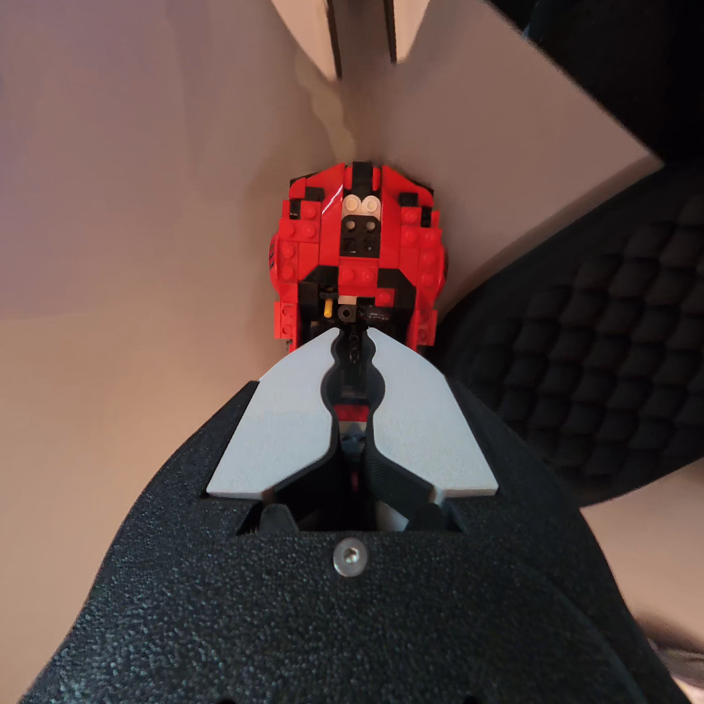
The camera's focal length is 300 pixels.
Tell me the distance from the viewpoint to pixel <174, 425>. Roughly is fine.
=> 0.16 meters
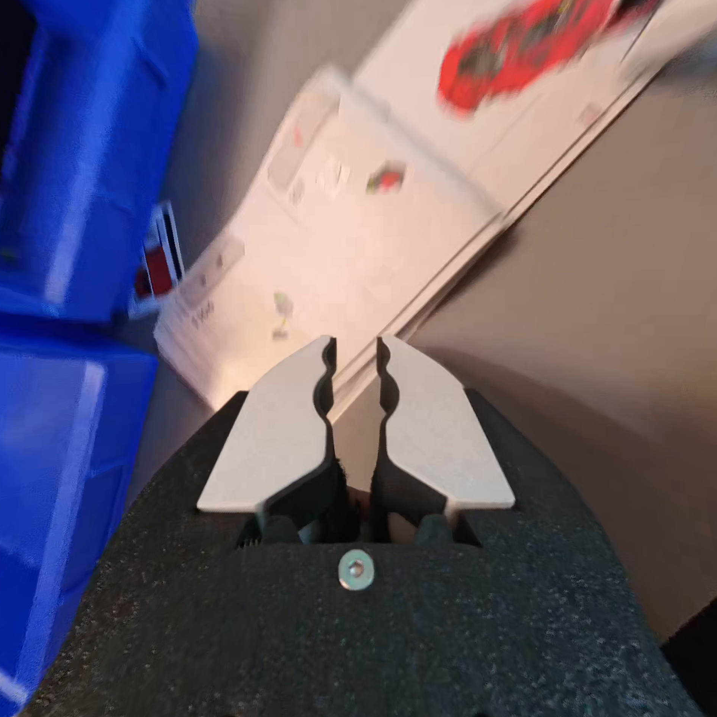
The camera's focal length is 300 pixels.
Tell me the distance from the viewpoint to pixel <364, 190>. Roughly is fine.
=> 0.17 meters
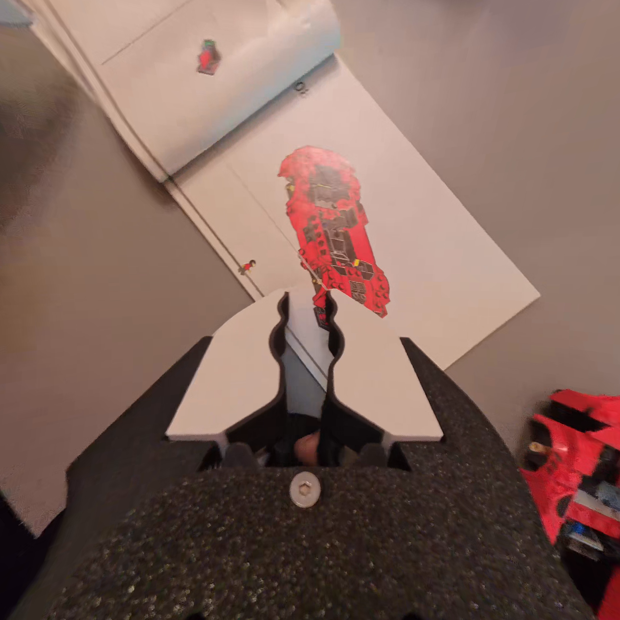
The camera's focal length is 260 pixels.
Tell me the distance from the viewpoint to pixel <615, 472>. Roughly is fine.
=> 0.12 meters
